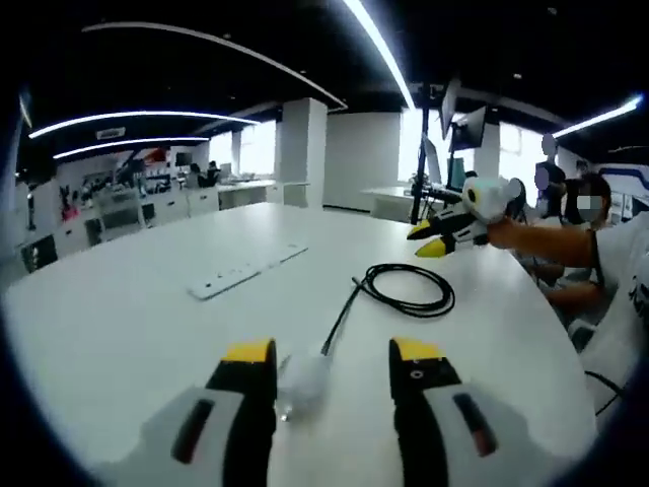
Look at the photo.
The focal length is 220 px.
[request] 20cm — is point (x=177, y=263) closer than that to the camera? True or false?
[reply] False
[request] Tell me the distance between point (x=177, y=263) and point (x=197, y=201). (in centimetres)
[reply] Roughly 199.5cm.
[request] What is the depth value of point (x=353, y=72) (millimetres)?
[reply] Somewhere near 2790mm.
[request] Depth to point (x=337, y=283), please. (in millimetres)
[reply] Depth: 353mm.
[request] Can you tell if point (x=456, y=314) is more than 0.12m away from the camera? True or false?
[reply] True
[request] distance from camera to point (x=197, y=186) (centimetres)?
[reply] Maybe 272.4cm.
